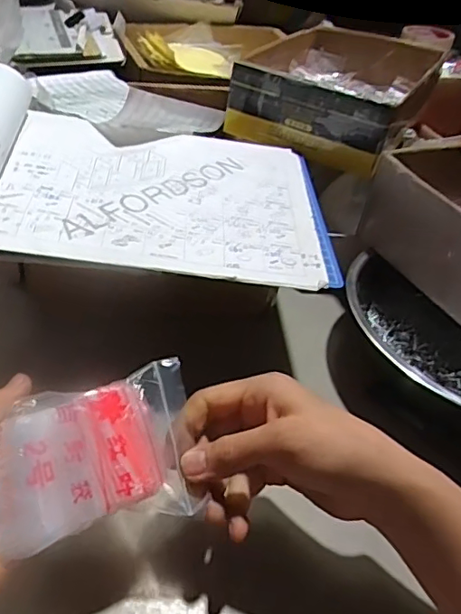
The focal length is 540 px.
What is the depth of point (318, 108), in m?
0.60
